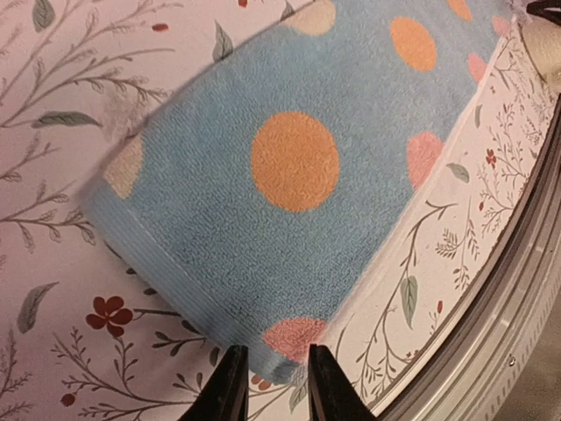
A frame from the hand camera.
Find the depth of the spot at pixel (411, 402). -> 6.3 inches
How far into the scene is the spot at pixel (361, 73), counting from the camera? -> 6.1 inches
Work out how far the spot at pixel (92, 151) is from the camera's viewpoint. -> 4.3 inches
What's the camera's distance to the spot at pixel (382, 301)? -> 6.0 inches
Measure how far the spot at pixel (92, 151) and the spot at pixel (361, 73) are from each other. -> 5.7 inches
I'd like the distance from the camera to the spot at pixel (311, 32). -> 5.9 inches
